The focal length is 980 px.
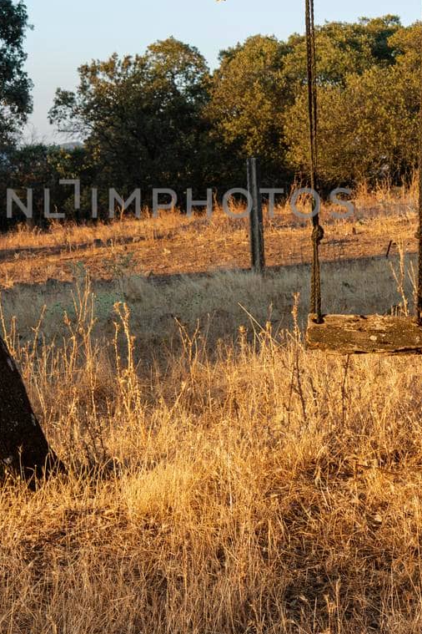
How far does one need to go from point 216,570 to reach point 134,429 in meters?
1.70

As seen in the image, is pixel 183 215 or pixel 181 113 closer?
pixel 183 215

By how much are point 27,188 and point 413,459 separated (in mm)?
23050

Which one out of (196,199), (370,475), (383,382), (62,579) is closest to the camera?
(62,579)

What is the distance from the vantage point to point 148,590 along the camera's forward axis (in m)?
4.02

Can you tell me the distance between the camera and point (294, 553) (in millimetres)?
4333

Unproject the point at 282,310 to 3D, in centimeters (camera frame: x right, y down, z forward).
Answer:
(74, -8, 1028)

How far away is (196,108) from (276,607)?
2609 centimetres

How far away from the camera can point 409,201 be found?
2082 centimetres

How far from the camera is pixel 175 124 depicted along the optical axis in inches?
1124

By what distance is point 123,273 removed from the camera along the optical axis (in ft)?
48.3

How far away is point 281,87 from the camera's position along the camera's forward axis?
29899 millimetres

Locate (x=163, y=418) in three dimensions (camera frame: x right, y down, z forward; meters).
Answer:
(-0.28, 0.59, 5.86)

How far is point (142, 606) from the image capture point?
3.89m

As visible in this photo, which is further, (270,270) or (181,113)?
(181,113)

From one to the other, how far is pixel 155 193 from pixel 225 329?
17879 mm

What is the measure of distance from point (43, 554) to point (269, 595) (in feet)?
3.37

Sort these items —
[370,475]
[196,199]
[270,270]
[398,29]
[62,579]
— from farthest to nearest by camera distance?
[398,29] → [196,199] → [270,270] → [370,475] → [62,579]

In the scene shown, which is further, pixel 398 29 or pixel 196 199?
pixel 398 29

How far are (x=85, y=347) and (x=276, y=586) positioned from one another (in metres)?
4.18

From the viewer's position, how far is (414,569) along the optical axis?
13.6ft

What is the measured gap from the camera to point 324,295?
11167 millimetres

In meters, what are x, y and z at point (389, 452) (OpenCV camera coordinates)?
(0.92, 0.69, 5.26)
